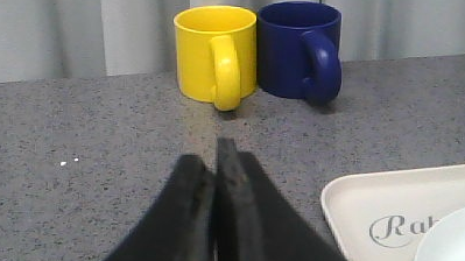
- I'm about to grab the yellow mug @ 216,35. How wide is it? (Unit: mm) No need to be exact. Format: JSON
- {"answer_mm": 83}
